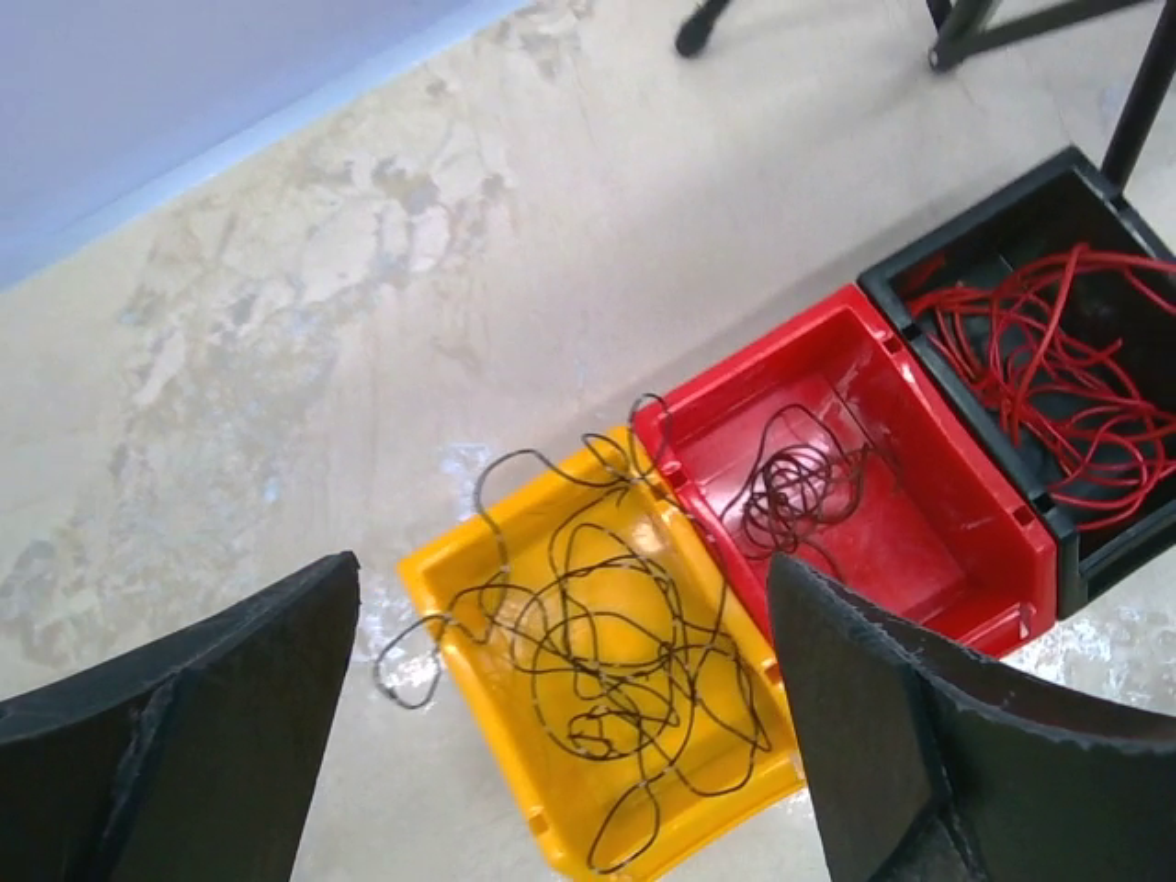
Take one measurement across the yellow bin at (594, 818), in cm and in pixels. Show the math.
Physical size ~ 17.5 cm
Edge pixels: (503, 500), (711, 838)
Size in pixels = sqrt((711 - 503)**2 + (838 - 500)**2) = 397 px
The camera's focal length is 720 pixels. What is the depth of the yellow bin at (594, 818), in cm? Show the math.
Depth = focal length * physical size / size in pixels = 720 * 17.5 / 397 = 31.7 cm
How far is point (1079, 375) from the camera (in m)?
0.37
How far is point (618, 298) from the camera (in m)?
0.41
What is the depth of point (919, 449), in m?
0.33
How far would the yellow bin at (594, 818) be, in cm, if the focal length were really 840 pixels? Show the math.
Depth = focal length * physical size / size in pixels = 840 * 17.5 / 397 = 37.0 cm
